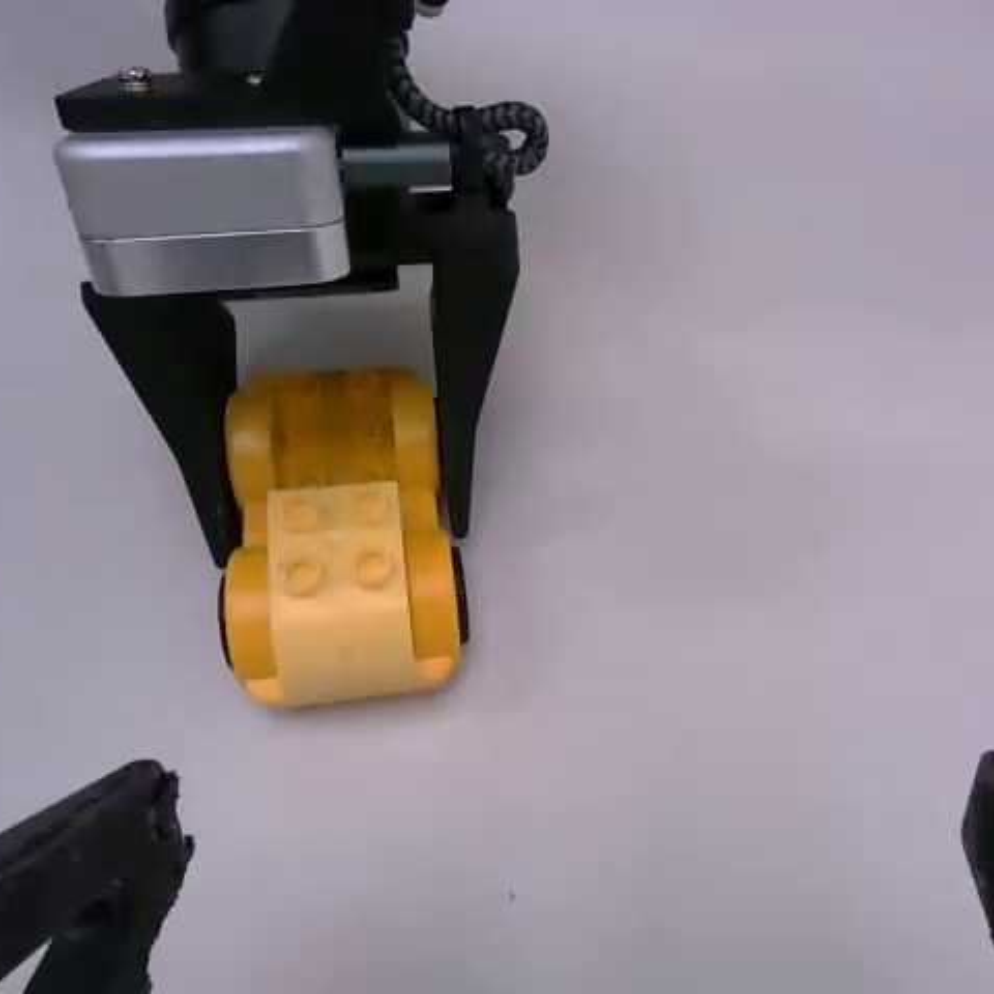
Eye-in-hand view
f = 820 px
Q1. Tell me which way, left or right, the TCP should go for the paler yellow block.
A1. Left.

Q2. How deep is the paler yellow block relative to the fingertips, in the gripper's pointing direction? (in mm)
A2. 92 millimeters.

